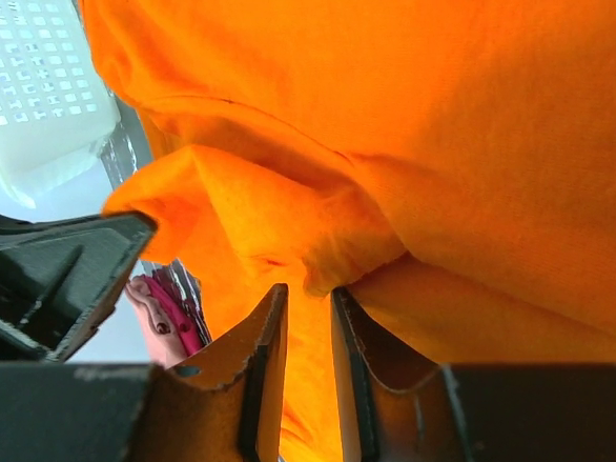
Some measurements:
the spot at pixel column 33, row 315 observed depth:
8.0 inches.
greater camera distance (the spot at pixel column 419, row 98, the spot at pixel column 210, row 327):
The spot at pixel column 210, row 327.
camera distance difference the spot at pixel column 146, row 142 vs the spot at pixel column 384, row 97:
9.6 inches.
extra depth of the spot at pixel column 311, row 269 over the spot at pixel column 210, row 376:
2.7 inches.
